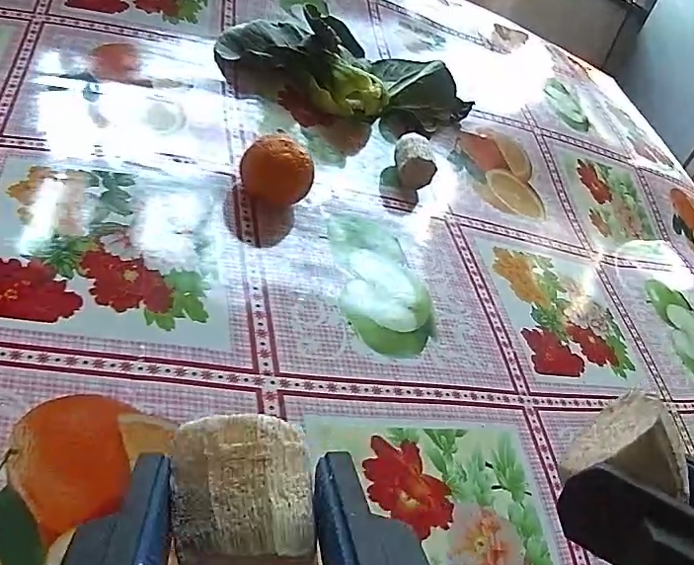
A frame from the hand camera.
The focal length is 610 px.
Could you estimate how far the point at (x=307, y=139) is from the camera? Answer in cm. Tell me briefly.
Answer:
34.0 cm.
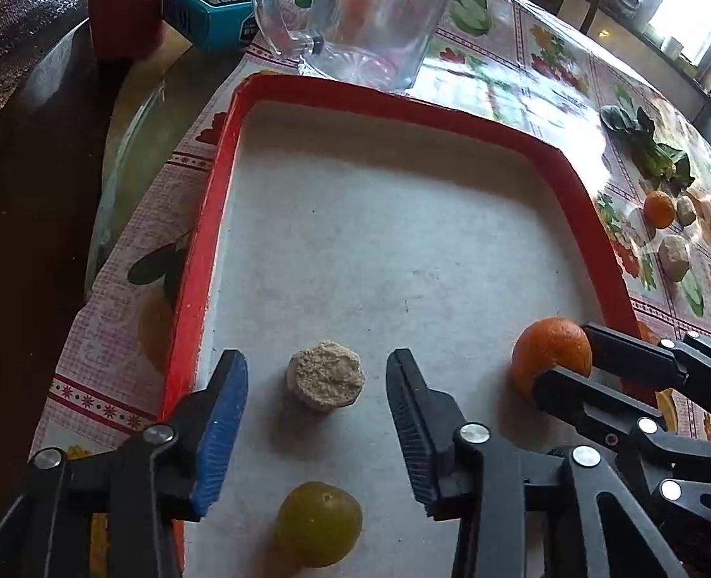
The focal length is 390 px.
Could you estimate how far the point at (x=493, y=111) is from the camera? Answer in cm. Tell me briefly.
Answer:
27.9 cm.
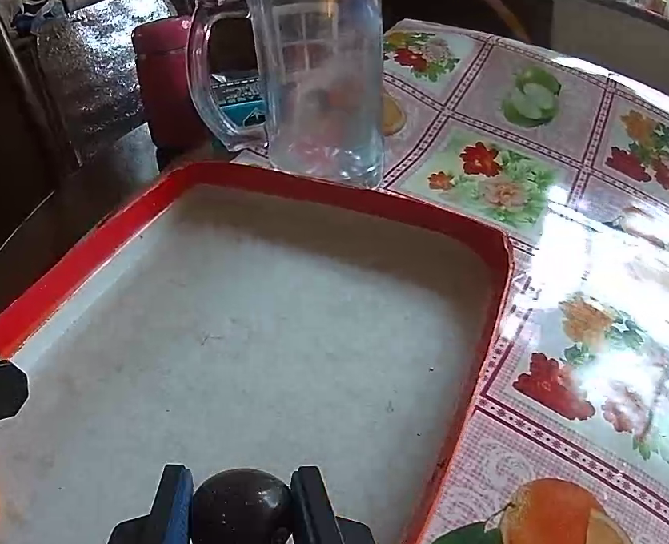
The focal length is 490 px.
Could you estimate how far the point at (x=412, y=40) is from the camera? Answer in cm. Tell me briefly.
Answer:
44.1 cm.
